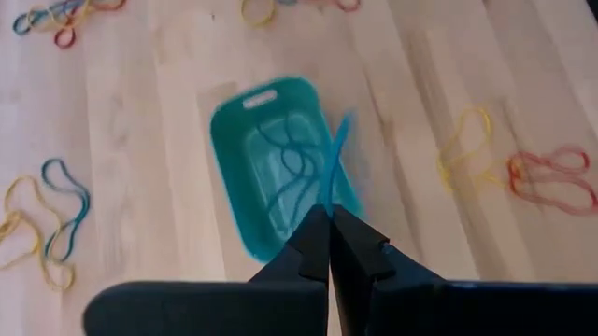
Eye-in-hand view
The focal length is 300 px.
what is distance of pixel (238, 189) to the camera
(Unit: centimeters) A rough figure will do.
The depth is 28 cm.

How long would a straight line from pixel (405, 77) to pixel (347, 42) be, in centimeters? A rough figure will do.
roughly 8 cm

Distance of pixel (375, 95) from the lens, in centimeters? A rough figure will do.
I'd estimate 32 cm.

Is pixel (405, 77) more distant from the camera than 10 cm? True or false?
true

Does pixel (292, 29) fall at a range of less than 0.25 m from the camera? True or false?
false

